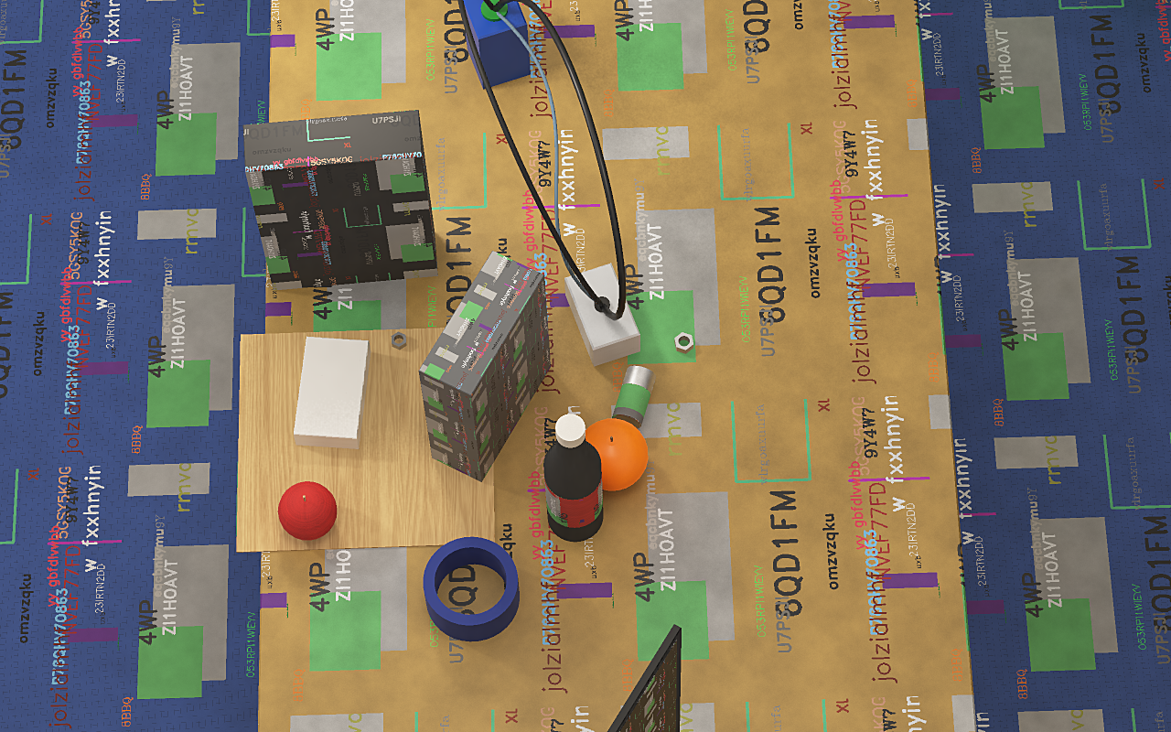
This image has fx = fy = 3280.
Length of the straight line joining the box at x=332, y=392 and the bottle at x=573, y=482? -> Around 33 cm, point to point.
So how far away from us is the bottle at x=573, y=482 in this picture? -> The bottle at x=573, y=482 sits about 337 cm away.
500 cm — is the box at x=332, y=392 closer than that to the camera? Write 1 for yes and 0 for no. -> 1
